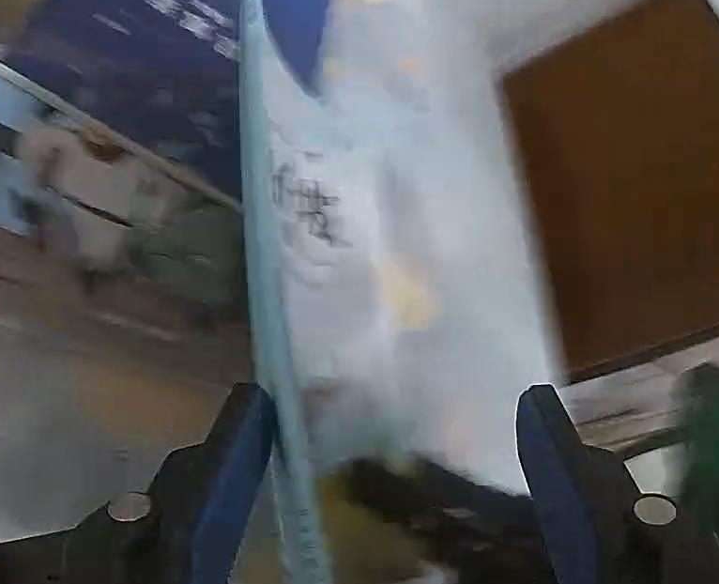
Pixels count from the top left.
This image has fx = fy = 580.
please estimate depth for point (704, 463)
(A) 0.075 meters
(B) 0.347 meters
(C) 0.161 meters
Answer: C
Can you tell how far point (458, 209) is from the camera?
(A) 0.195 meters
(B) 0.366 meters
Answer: B
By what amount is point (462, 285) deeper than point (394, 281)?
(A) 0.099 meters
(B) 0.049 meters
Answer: B
